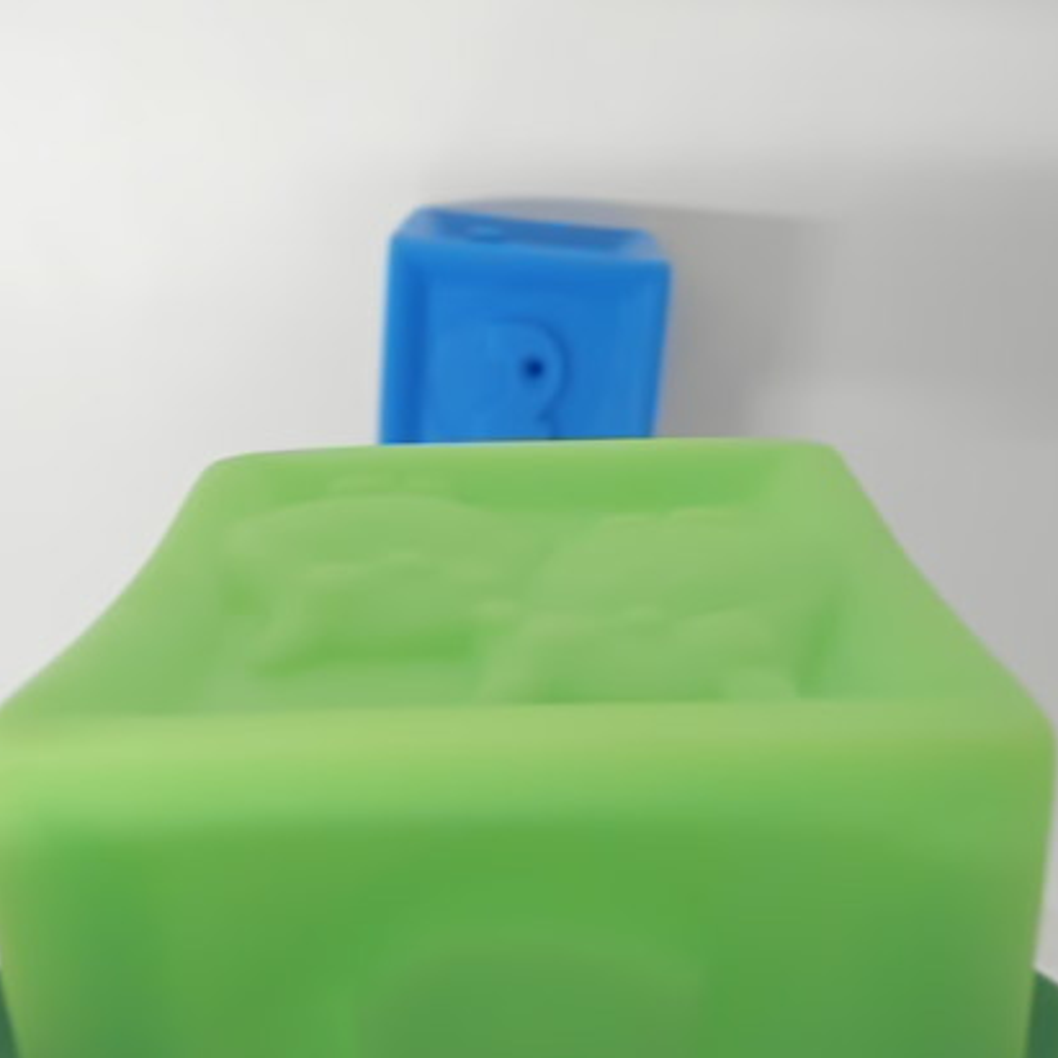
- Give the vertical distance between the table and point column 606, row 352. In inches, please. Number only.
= 2.0
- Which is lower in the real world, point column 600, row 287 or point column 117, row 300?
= point column 117, row 300
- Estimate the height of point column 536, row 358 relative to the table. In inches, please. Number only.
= 2.0
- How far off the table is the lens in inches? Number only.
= 11.8
